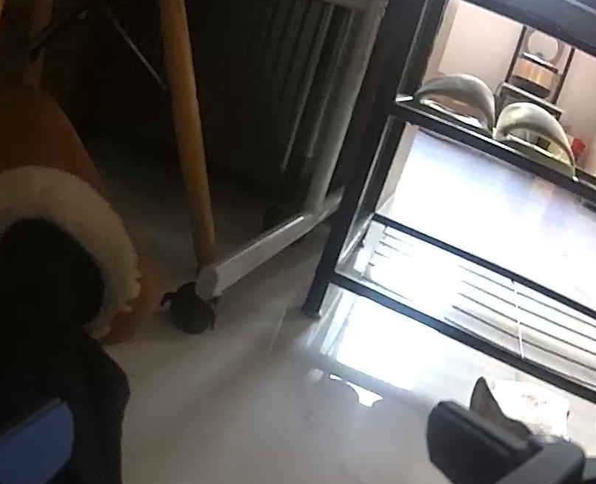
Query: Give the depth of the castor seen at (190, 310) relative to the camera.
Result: 51.6 centimeters.
